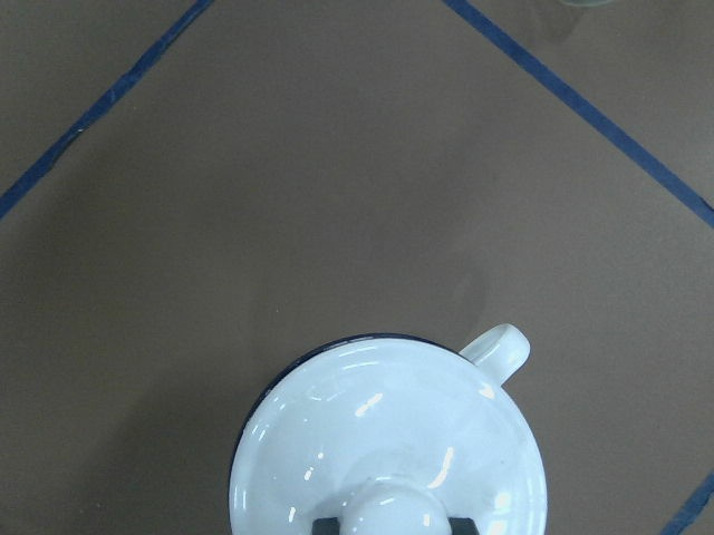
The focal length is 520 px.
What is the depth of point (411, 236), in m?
0.293
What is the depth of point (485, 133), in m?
0.298
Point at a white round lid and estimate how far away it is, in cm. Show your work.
Location: (363, 439)
Edges: (242, 435), (531, 435)
Apparent span = 531 − 242 = 289 px
Actual span ≈ 10.1 cm
Depth = focal length × actual span / apparent span = 520 × 10.1 / 289 = 18.2 cm
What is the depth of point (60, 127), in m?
0.306
